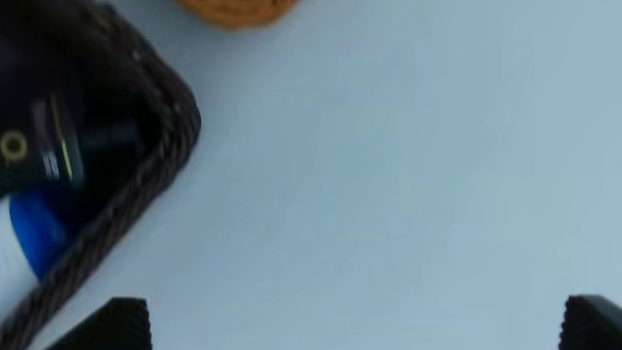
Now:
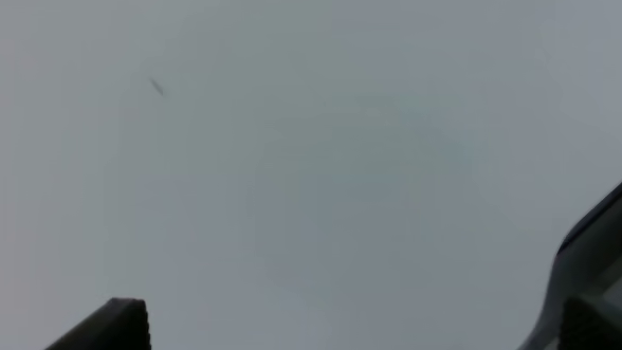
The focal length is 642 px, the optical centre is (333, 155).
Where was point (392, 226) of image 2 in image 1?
out of view
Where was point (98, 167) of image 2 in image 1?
out of view
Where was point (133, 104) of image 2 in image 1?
out of view
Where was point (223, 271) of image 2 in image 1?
out of view
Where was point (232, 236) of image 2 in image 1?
out of view
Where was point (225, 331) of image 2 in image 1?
out of view
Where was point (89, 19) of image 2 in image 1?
out of view
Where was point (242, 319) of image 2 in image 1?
out of view
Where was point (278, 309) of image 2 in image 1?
out of view
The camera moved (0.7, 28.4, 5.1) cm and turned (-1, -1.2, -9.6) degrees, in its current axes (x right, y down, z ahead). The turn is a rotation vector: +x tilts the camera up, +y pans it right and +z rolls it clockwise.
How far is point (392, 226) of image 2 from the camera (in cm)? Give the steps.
In image 1: out of view, so can't triangulate
Depth ≈ 32.1 cm
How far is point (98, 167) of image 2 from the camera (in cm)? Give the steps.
In image 1: out of view, so can't triangulate
Depth ≈ 33.1 cm
